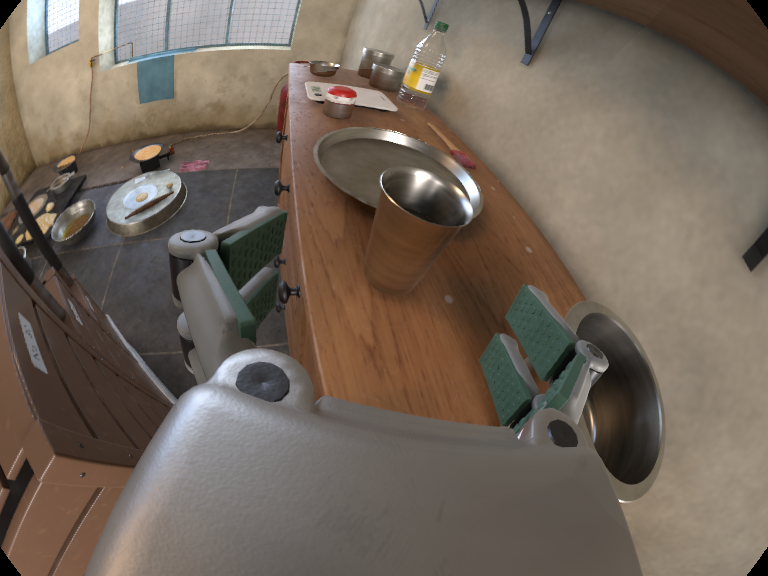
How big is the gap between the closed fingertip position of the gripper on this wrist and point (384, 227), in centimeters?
8.9

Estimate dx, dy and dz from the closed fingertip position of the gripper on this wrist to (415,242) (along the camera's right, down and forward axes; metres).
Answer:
(0.017, -0.036, 0.068)

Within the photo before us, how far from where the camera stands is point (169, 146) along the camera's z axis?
1.473m

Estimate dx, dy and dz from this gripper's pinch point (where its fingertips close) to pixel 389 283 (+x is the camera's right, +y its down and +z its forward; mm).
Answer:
(-1, -7, 114)

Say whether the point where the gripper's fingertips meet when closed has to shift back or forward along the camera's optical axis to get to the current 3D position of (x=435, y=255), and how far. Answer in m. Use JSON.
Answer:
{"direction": "forward", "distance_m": 0.087}

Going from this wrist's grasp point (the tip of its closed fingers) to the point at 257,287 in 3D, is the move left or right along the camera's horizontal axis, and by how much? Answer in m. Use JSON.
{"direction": "left", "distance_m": 0.059}

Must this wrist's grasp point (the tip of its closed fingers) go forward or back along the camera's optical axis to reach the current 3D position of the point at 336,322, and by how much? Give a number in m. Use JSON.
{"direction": "forward", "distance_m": 0.100}

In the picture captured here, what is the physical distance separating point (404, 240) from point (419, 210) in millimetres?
66

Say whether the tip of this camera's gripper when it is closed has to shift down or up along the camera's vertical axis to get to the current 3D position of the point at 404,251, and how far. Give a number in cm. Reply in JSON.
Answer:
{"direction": "up", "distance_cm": 3.1}

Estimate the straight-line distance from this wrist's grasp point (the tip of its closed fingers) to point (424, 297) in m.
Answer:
0.148

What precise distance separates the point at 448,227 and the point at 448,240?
0.024m

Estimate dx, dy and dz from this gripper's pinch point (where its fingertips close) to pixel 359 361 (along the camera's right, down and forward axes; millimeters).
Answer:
(-25, 55, 85)

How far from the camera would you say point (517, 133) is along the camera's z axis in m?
0.462

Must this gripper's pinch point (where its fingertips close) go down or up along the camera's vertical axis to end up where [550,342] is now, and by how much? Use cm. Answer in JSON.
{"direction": "down", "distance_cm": 1.7}

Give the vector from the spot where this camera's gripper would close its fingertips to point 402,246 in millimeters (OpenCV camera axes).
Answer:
(8, -34, 75)

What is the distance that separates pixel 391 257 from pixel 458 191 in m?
0.081

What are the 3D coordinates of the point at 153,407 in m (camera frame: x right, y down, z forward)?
(-0.447, 0.232, 0.376)

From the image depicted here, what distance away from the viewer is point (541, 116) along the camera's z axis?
399mm

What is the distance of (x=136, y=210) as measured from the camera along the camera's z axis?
3.312 ft

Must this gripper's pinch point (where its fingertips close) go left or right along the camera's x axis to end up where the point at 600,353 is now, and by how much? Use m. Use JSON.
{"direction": "right", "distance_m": 0.073}
